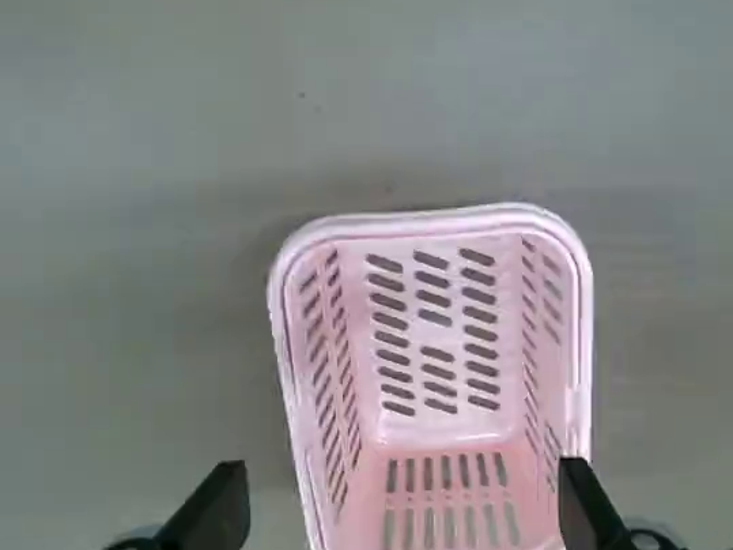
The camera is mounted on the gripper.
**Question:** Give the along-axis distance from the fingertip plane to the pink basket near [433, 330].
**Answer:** About 332 millimetres, forward only.

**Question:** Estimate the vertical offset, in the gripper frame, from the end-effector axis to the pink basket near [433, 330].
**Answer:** Move 33 millimetres down.

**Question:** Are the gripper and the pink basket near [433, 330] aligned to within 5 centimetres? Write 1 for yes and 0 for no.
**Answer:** 1

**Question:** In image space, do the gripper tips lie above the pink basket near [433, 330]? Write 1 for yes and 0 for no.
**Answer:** 0.

